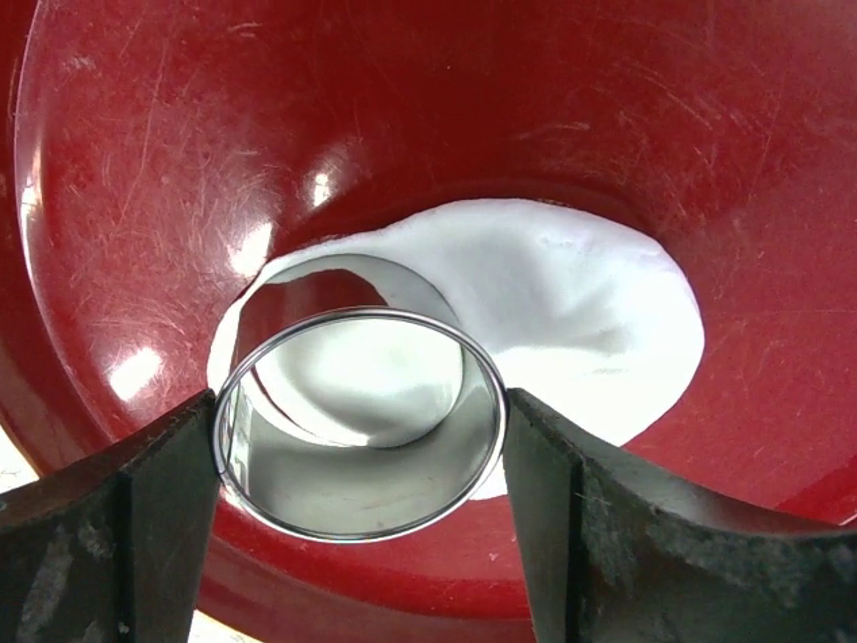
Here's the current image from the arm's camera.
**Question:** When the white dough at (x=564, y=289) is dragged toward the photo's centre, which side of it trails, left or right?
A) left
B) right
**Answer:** B

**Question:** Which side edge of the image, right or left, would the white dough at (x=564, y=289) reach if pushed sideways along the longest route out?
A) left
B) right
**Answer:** A

